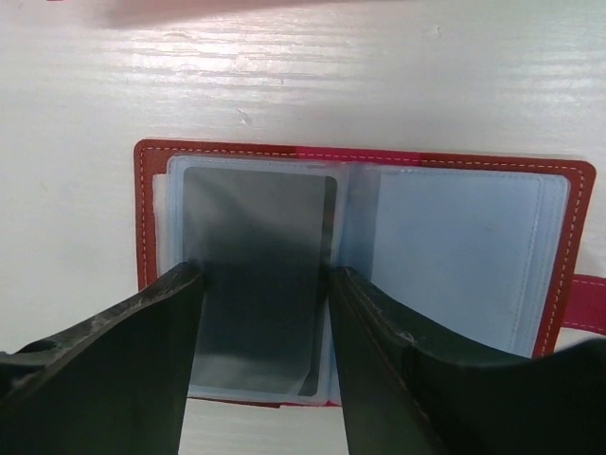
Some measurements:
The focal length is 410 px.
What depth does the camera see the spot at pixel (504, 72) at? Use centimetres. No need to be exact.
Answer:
Approximately 14 cm
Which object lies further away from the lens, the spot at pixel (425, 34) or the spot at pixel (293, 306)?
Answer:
The spot at pixel (293, 306)
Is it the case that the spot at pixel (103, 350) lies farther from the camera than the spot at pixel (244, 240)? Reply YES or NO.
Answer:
NO
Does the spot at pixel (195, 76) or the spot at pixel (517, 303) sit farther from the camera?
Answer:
The spot at pixel (517, 303)
